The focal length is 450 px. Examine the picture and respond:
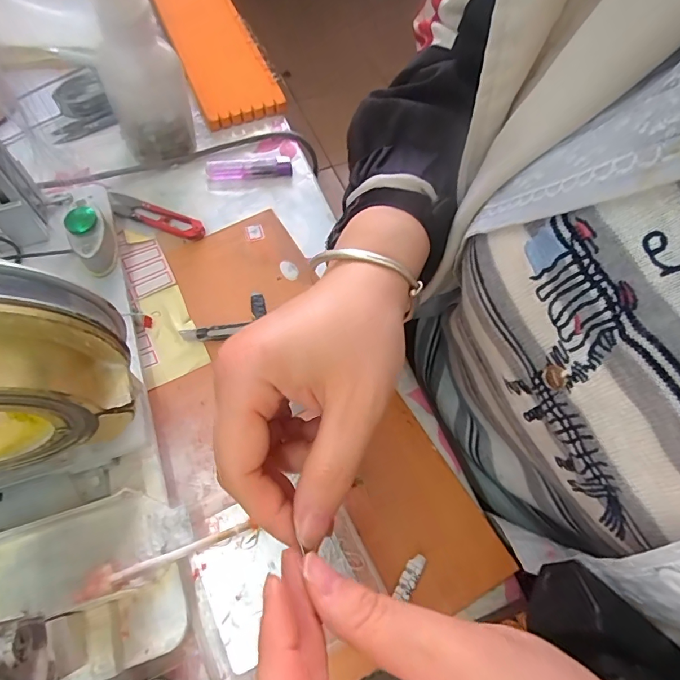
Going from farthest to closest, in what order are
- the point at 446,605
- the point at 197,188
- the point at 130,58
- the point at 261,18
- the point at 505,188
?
the point at 261,18 → the point at 197,188 → the point at 130,58 → the point at 446,605 → the point at 505,188

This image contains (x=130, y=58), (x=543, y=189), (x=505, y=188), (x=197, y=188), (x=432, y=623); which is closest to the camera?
(x=432, y=623)

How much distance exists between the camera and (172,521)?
0.850 ft

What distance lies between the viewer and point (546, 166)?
0.613 ft

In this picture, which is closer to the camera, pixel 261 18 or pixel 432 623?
pixel 432 623

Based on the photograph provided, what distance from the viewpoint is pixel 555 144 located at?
18.5 centimetres

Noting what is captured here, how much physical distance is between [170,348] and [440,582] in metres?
0.24

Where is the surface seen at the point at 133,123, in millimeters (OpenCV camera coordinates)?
(-173, -179, 349)

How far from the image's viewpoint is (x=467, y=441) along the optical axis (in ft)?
1.12

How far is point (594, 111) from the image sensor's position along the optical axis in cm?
17.3

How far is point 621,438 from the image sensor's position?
0.18 m

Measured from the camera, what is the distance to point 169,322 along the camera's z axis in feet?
1.08

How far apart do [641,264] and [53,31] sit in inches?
22.18

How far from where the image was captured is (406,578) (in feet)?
0.91

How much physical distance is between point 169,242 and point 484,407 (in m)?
0.27

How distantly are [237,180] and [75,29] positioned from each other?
0.888ft

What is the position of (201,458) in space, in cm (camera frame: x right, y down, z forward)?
(-9.6, 8.0, 29.6)

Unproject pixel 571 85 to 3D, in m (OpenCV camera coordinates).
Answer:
(0.082, -0.093, 0.172)

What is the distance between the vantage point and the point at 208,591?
26.5 cm

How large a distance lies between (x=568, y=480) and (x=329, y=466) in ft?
0.40

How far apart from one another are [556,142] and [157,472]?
27.0 cm

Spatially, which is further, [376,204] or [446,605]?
[446,605]

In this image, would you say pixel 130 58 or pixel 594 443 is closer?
pixel 594 443
